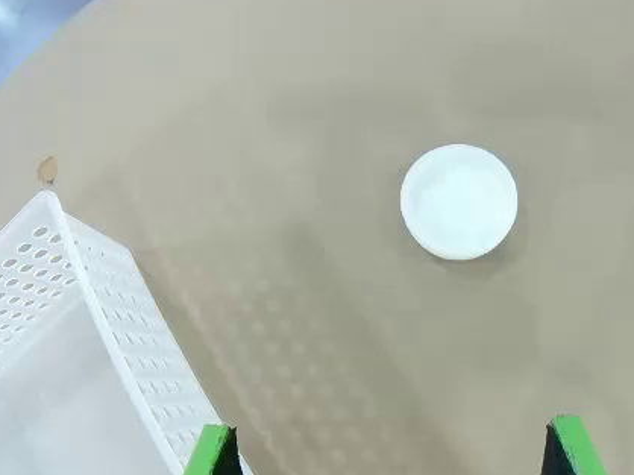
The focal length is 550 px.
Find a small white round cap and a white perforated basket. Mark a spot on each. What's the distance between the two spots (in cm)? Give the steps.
Small white round cap: pixel (458, 204), depth ~ 24.9 cm
White perforated basket: pixel (3, 364), depth ~ 26.7 cm
Difference across the image ~ 27.6 cm
Depth difference = 26.7 - 24.9 = 1.8 cm
Total distance = sqrt(difference across the image**2 + depth difference**2) = sqrt(27.6**2 + 1.8**2) = 27.7 cm
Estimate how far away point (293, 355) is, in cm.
25.7
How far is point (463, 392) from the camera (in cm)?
24.7
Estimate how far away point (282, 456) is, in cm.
25.1
